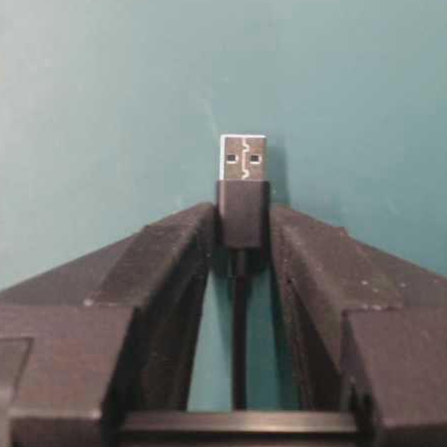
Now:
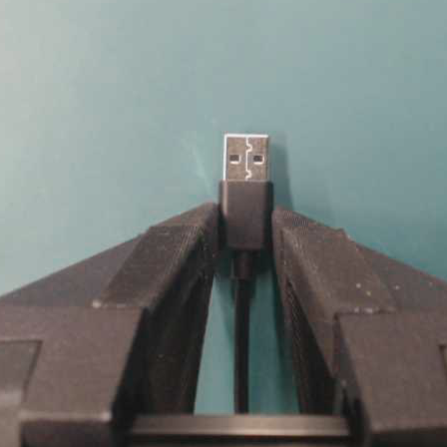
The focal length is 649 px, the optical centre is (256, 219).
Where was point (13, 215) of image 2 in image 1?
[34, 165]
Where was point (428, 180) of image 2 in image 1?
[425, 131]
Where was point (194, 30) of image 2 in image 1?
out of view
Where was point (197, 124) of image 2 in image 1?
[208, 81]
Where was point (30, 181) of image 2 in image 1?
[51, 134]
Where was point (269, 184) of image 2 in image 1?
moved
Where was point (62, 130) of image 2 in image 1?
[81, 87]
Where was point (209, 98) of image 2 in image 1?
[220, 57]
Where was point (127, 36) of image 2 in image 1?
[144, 2]
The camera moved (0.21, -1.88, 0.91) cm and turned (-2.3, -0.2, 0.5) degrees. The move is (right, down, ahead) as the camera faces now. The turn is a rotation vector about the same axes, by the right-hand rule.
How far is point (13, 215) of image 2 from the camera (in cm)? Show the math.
In image 1: (34, 165)
Lens distortion: small
With the camera's turn undone = (34, 165) rotated by (2.3, 0.2, -0.5) degrees = (35, 141)
Disparity in y = 141 - 215 = -74 px
Pixels from centre = 141 - 219 = -78 px
Depth = (focal length * move down - pixels from centre * move ahead) / disparity = (649 * (-1.88) - (-78) * 0.91) / (-74) = (-1220.12 - (-70.98)) / (-74) = -1149.14 / (-74) = 15.5 cm
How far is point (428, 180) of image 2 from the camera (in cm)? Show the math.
In image 1: (425, 131)
Lens distortion: small
With the camera's turn undone = (425, 131) rotated by (2.3, 0.2, -0.5) degrees = (428, 103)
Disparity in y = 103 - 180 = -77 px
Pixels from centre = 103 - 219 = -116 px
Depth = (focal length * move down - pixels from centre * move ahead) / disparity = (649 * (-1.88) - (-116) * 0.91) / (-77) = (-1220.12 - (-105.56)) / (-77) = -1114.56 / (-77) = 14.5 cm
